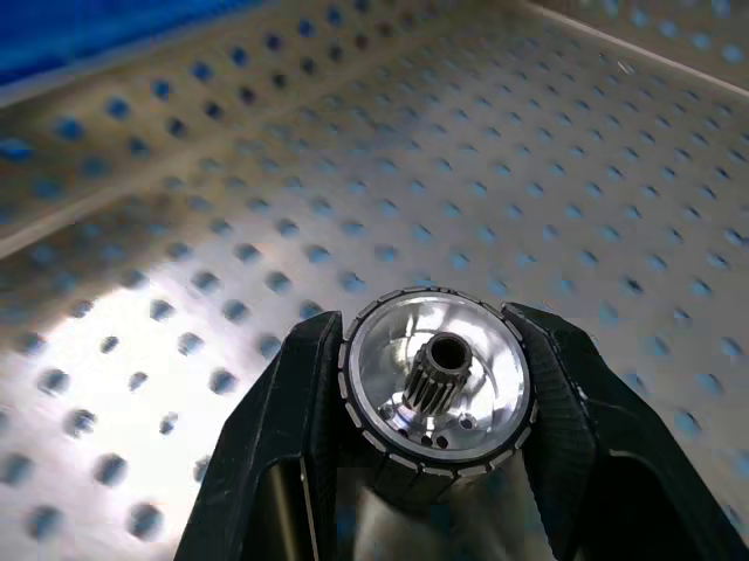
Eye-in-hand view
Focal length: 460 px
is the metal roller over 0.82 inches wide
yes
